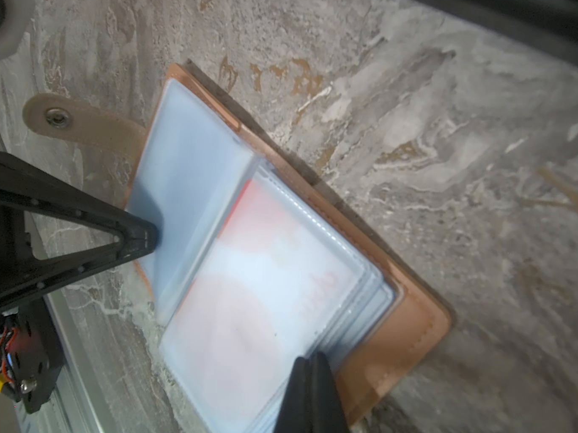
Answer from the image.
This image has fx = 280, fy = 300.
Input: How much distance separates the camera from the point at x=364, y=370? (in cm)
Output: approx. 9.2cm
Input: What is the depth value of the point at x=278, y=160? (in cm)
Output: approx. 11.4cm
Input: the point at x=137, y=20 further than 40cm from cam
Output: no
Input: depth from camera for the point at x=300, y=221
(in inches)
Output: approx. 3.9in
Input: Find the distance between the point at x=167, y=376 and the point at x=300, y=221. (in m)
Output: approx. 0.121m
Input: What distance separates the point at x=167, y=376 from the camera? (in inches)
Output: approx. 6.3in
